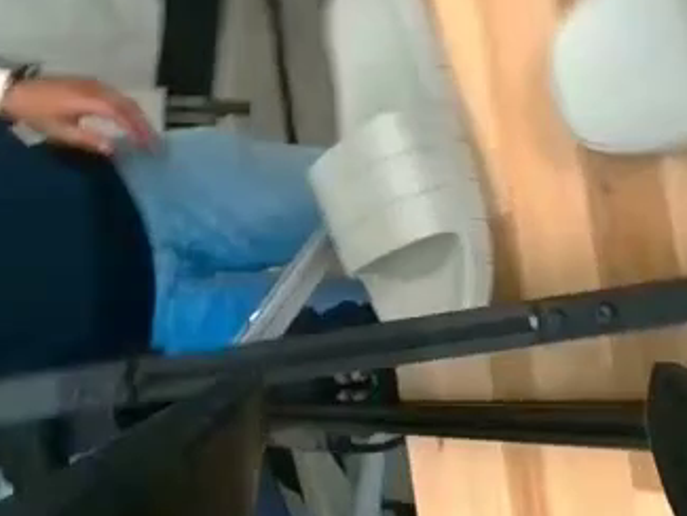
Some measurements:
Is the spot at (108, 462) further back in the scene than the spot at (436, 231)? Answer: No.
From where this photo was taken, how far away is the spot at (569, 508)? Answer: About 0.356 m.
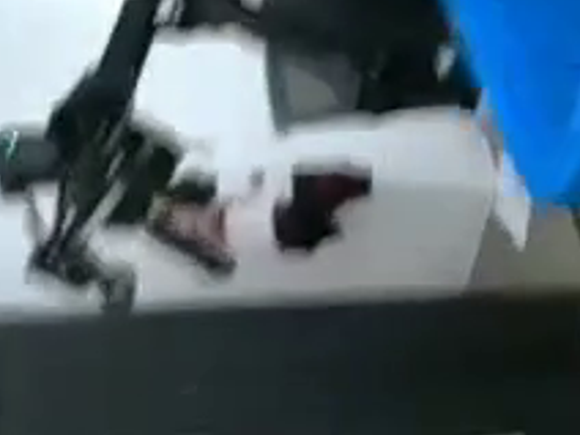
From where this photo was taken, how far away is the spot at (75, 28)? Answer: About 2.625 m.
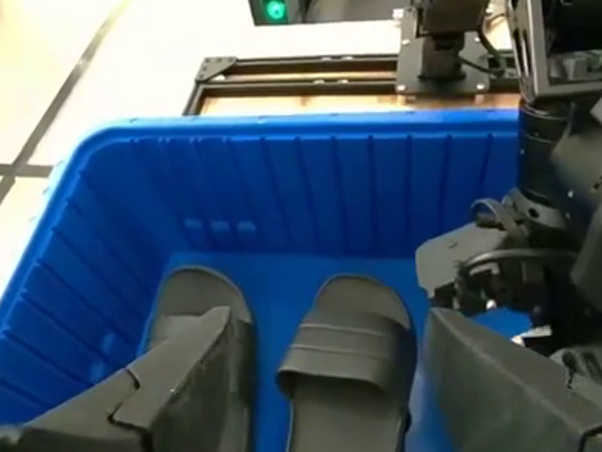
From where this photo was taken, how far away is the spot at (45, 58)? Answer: About 2.650 m.
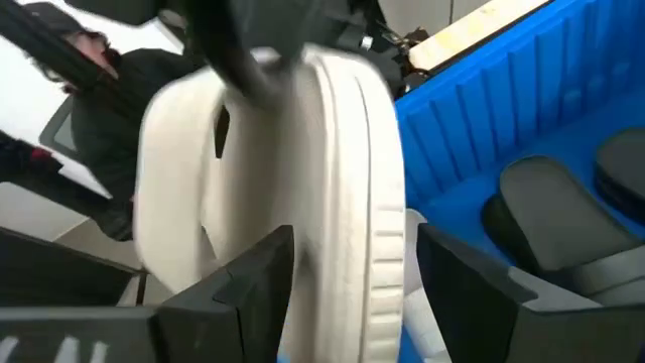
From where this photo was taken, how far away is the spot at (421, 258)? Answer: About 0.102 m.
